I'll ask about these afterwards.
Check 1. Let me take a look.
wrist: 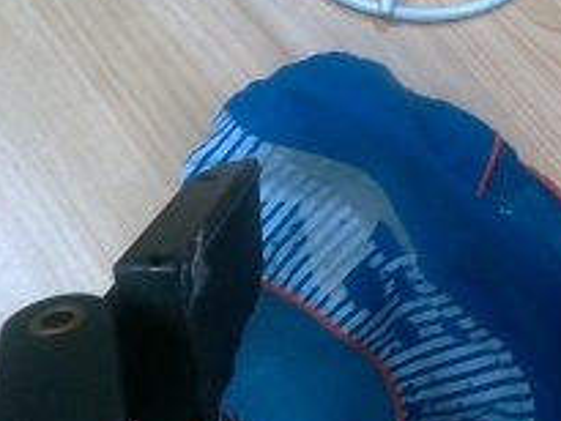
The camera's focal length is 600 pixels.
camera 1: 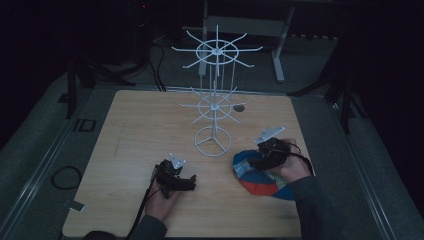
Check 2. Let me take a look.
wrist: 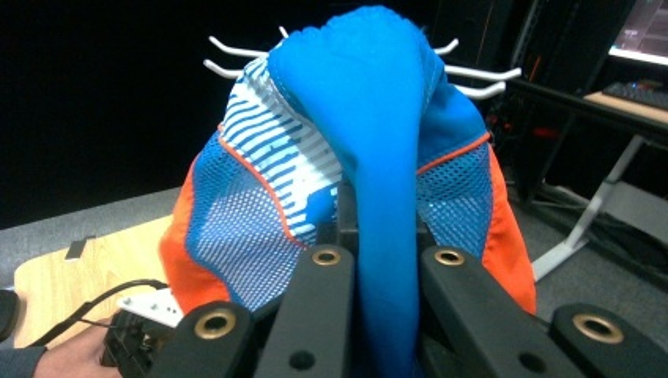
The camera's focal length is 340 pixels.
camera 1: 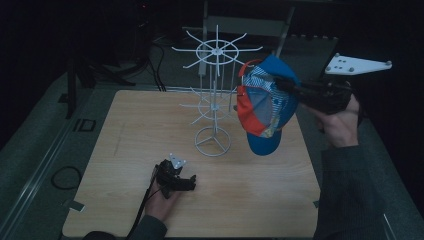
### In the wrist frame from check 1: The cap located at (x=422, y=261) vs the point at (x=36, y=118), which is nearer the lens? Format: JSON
{"result": "cap located at (x=422, y=261)"}

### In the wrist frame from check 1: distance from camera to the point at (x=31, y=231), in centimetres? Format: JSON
{"result_cm": 21.3}

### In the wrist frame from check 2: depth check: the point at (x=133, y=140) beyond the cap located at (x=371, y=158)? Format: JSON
{"result": true}

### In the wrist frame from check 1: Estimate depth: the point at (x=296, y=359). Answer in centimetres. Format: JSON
{"result_cm": 16.6}

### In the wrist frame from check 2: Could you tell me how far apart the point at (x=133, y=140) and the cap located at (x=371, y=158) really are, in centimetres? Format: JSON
{"result_cm": 165.0}

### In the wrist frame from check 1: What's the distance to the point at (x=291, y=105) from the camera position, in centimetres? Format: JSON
{"result_cm": 15.4}

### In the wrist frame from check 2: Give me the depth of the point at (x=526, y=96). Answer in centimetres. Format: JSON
{"result_cm": 107.7}

